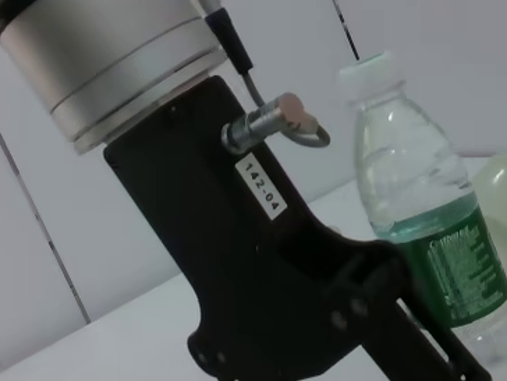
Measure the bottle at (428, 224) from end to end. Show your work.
Actual size ≈ 17.4 cm
Edges: (365, 62), (483, 362)
Size in pixels = sqrt((483 - 365)^2 + (362 - 62)^2) = 322 px
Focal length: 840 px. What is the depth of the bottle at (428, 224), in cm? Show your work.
Depth = focal length * actual size / size in pixels = 840 * 17.4 / 322 = 45.4 cm
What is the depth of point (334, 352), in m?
0.270
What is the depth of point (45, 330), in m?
0.860
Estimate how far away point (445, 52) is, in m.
0.849
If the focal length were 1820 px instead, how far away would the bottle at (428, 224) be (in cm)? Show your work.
Depth = focal length * actual size / size in pixels = 1820 * 17.4 / 322 = 98.3 cm
